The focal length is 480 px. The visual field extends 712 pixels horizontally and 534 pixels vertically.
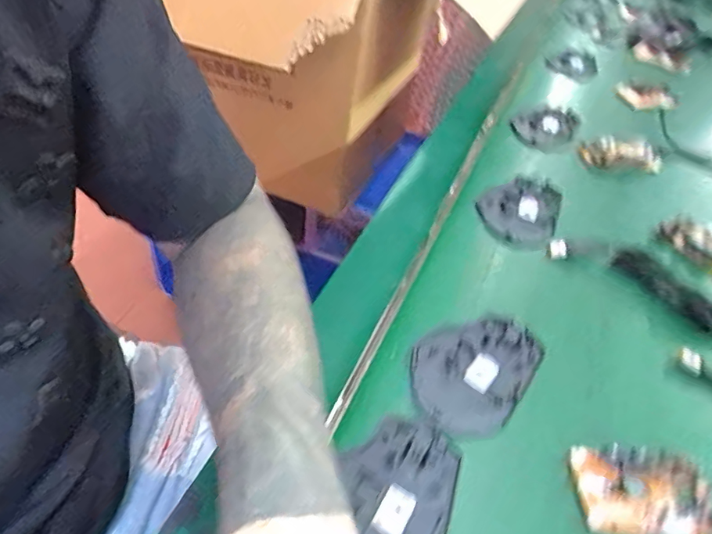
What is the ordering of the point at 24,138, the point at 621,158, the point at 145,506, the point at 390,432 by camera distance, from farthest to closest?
the point at 621,158 → the point at 145,506 → the point at 390,432 → the point at 24,138

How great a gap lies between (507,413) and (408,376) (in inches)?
2.66

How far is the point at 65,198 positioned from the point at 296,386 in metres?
0.145

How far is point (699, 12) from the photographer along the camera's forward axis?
138.6 cm

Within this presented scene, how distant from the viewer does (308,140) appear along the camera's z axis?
115.1cm

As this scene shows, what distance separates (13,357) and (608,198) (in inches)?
25.32

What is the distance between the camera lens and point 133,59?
8.57 inches

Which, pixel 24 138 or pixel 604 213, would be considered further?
pixel 604 213

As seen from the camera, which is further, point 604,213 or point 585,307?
point 604,213

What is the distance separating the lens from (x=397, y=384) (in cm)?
32.9

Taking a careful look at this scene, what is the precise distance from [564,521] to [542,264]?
0.229m

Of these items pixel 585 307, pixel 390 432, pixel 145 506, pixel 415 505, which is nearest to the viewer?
pixel 415 505

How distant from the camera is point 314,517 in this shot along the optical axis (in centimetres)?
18.4

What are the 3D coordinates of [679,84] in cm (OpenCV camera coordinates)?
(56.2, -31.8, 90.3)

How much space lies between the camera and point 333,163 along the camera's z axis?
114.8 centimetres

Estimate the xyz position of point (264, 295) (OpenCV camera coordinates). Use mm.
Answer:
(-49, 15, 254)

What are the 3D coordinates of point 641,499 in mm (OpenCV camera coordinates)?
(163, 135, 287)

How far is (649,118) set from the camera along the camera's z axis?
0.759 meters

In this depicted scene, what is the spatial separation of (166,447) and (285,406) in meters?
0.266

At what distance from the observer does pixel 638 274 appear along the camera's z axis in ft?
1.428

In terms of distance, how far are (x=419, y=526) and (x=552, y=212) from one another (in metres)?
0.332

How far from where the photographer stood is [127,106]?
0.220m

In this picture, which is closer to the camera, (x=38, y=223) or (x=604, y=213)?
(x=38, y=223)
